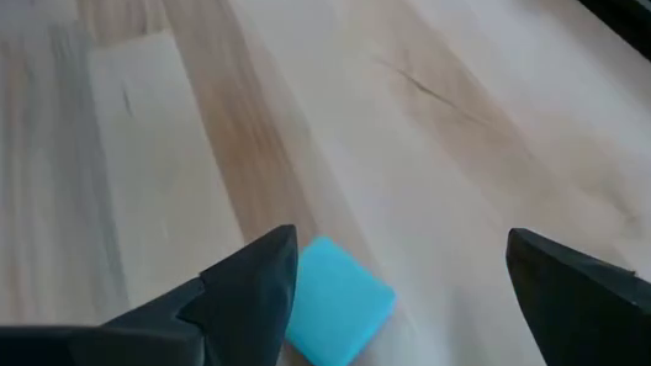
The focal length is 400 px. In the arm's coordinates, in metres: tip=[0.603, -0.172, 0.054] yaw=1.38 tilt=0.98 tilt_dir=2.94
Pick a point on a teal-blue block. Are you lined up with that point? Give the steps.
Teal-blue block: at (342, 308)
Where the gripper would land, going straight down: (397, 296)
Gap right in the picture ≈ -0.019 m
Gap up in the picture ≈ -0.009 m
Picture right, in the arm's axes = (cos(yaw), sin(yaw)) = (cos(1.38), sin(1.38)) = (0.190, 0.982)
Picture up, in the arm's axes = (-sin(yaw), cos(yaw)) = (-0.982, 0.190)
Move = gap right * picture right + gap up * picture up = -0.019 * (0.190, 0.982) + (-0.009) * (-0.982, 0.190) = (0.005, -0.020) m
New position = tip + move = (0.603, -0.172) + (0.005, -0.020) = (0.608, -0.192) m
Distance to move = sqrt(0.005^2 + (-0.020)^2) = 0.021 m
Lined up (within 0.02 m)? 0.021 >= 0.02, so no
